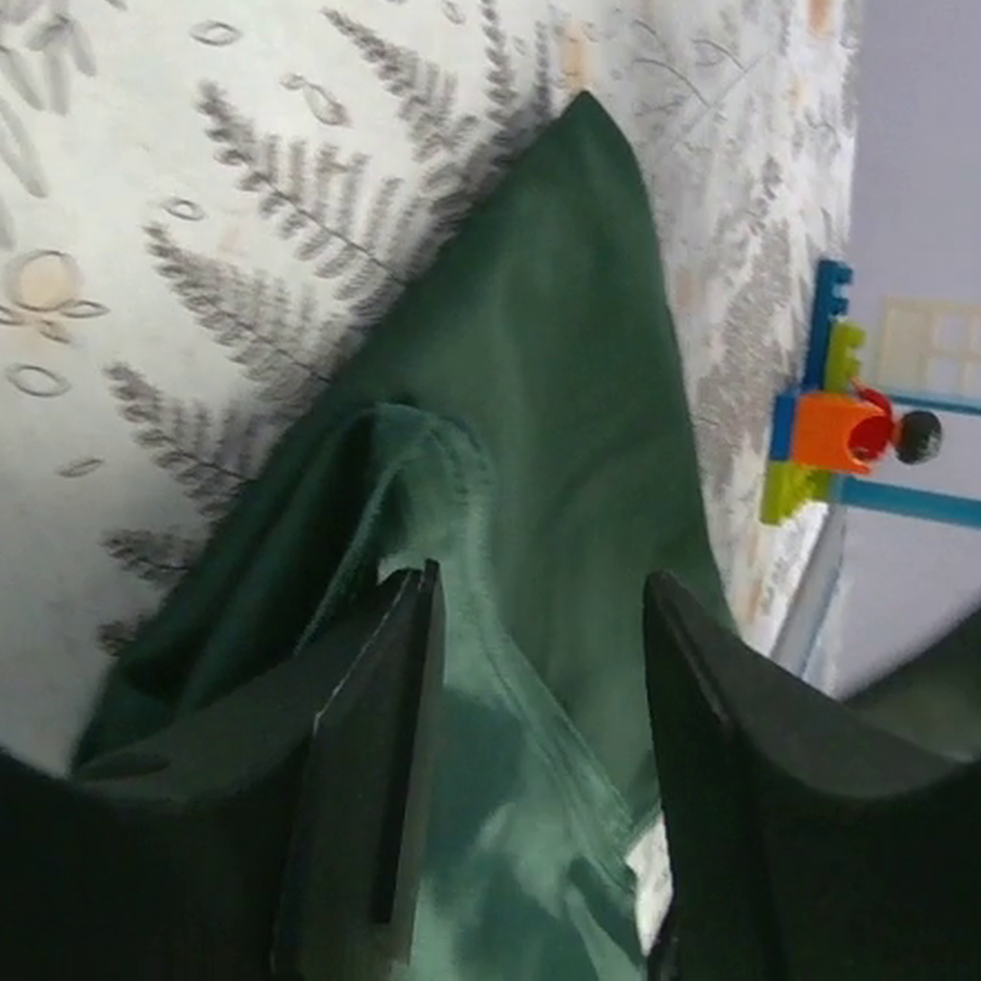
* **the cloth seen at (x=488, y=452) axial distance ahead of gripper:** 3.9 centimeters.
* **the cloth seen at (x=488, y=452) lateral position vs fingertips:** 1.0 centimeters left.
